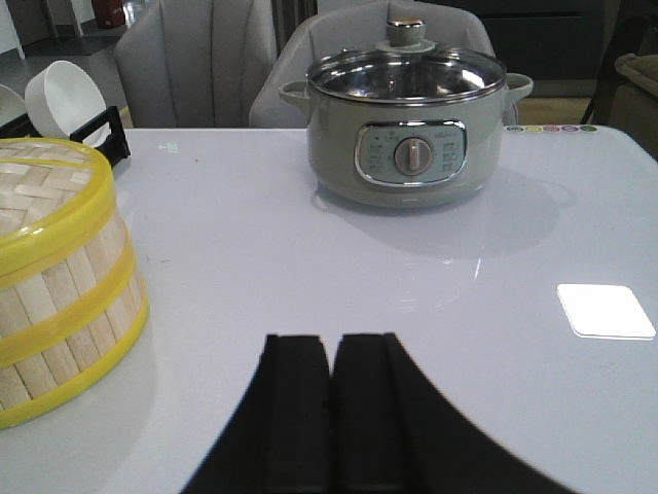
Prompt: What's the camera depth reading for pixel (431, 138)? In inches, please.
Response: About 21 inches

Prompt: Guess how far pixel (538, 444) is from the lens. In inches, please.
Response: About 14 inches

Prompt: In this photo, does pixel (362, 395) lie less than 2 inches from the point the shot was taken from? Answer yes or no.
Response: No

